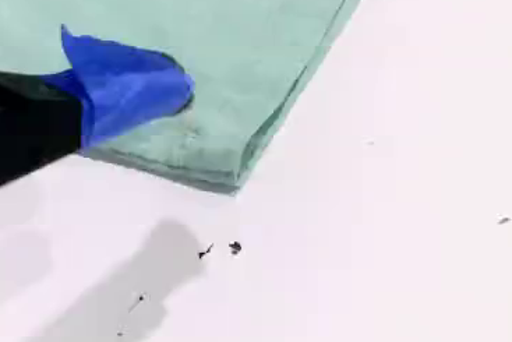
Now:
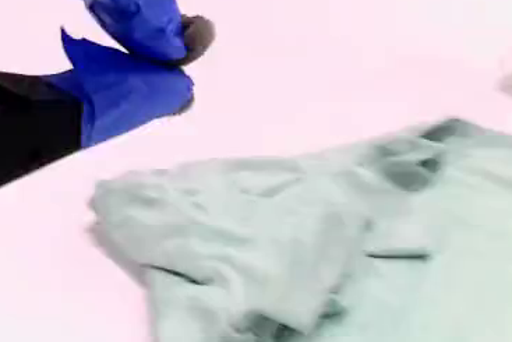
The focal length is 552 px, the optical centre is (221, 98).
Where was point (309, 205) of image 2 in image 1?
out of view
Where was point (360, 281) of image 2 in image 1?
out of view
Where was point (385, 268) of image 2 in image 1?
out of view
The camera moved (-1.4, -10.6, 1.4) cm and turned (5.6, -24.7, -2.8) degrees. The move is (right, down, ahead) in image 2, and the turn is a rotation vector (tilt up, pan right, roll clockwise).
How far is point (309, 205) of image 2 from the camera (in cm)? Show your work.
In image 1: out of view, so can't triangulate
Estimated depth ~ 21.7 cm
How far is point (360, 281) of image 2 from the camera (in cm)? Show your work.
In image 1: out of view, so can't triangulate
Estimated depth ~ 18.9 cm
